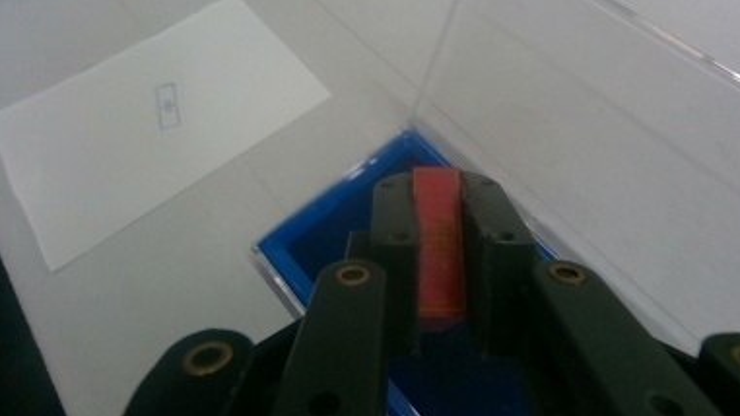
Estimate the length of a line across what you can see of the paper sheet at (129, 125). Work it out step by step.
Actual span ≈ 14.7 cm
Opposite edges: (18, 196), (273, 35)
Span in the image = sqrt((273 - 18)^2 + (196 - 35)^2) = 302 px
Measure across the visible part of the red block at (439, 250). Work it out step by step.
Actual span ≈ 4.0 cm
Opposite edges: (435, 167), (443, 330)
Span in the image = sqrt((443 - 435)^2 + (330 - 167)^2) = 163 px
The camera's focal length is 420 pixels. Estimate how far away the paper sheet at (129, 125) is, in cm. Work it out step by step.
Depth = focal length * actual span / span in the image = 420 * 14.7 / 302 = 20.4 cm
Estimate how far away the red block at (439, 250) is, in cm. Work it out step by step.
Depth = focal length * actual span / span in the image = 420 * 4.0 / 163 = 10.3 cm
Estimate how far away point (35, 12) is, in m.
0.256
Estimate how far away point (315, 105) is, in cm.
21.7
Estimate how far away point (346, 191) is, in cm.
17.5
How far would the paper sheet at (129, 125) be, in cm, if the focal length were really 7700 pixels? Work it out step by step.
Depth = focal length * actual span / span in the image = 7700 * 14.7 / 302 = 374.8 cm
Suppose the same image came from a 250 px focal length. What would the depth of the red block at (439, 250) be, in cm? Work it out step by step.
Depth = focal length * actual span / span in the image = 250 * 4.0 / 163 = 6.1 cm
